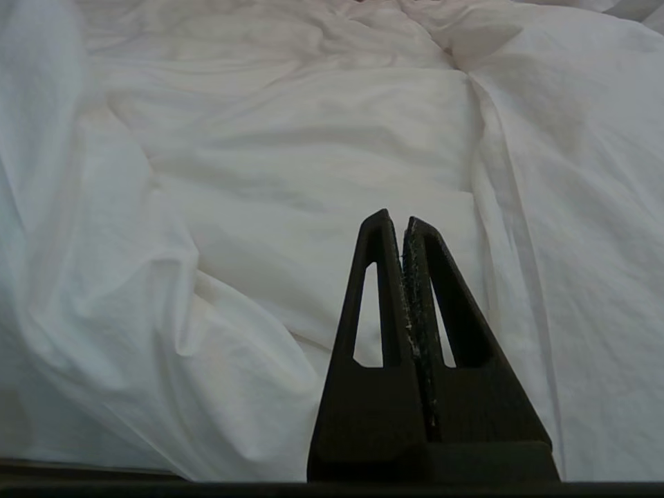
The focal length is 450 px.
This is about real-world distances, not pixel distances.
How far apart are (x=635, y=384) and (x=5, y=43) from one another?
19.83 inches

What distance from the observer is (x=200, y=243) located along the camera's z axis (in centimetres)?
32.1

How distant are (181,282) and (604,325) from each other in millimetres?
271

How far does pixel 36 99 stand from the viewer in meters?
0.317

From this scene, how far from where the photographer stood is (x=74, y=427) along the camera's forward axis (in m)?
0.449

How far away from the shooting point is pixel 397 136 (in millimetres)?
411

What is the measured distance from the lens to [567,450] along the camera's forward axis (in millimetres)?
269

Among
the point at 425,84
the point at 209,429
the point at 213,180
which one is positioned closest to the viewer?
the point at 209,429

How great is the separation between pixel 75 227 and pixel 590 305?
33.0 cm

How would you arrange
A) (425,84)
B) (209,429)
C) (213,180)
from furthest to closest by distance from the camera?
(425,84)
(213,180)
(209,429)

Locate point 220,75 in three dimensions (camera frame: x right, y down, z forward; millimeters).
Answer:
(-147, -230, 609)

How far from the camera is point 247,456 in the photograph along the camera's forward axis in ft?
0.844

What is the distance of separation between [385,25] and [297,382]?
3.476ft

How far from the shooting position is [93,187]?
0.294m

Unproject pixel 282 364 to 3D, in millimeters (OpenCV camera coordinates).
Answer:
(-29, 71, 276)

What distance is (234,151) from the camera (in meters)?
0.373

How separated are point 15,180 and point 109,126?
8.3 centimetres

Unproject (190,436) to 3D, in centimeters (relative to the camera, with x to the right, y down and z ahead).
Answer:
(-8.0, 10.8, 26.3)

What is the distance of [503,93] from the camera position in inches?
17.71

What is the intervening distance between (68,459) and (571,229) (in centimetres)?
51.1

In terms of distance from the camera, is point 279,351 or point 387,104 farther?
point 387,104

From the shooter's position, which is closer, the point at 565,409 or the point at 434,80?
the point at 565,409

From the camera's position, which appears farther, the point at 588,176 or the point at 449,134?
the point at 449,134
